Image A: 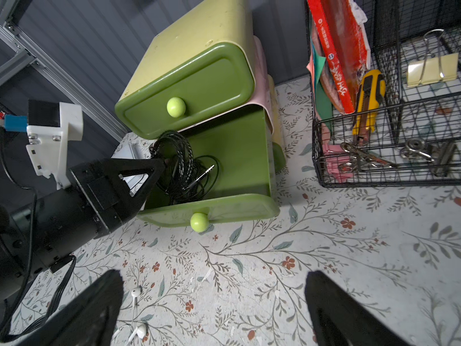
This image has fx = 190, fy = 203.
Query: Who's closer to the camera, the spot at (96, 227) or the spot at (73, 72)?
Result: The spot at (96, 227)
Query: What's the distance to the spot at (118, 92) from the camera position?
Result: 0.662 m
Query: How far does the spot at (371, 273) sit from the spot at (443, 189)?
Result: 0.126 m
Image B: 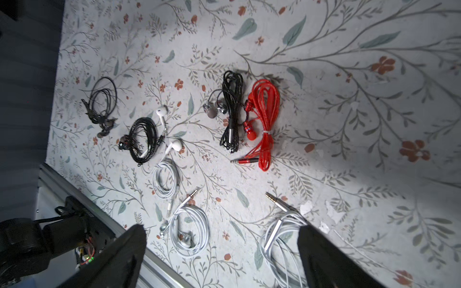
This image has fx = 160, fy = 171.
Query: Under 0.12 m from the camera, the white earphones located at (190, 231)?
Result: No
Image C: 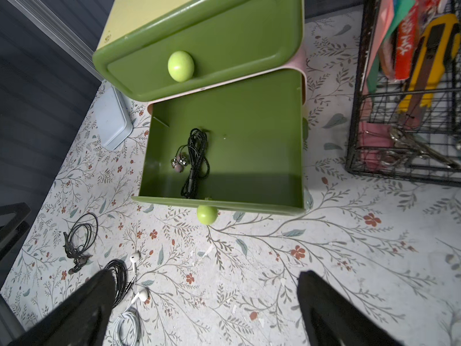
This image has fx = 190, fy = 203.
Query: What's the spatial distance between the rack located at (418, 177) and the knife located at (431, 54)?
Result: 0.148 m
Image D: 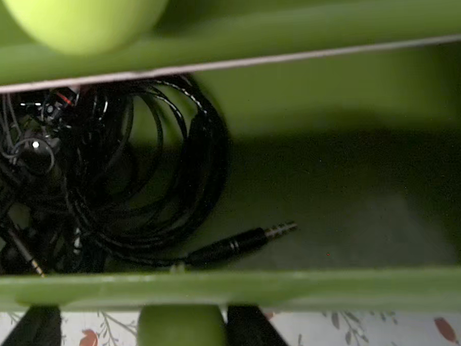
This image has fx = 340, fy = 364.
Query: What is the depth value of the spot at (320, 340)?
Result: 0.205 m
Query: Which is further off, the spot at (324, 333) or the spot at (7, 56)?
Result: The spot at (324, 333)
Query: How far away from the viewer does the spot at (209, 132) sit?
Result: 0.153 m
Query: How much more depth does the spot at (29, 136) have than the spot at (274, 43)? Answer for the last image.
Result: 0.054 m
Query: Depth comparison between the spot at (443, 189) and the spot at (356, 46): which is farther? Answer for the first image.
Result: The spot at (356, 46)
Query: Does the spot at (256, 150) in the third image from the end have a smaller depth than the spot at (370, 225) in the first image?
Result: Yes
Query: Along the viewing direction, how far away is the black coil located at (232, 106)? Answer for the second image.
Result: 0.206 m
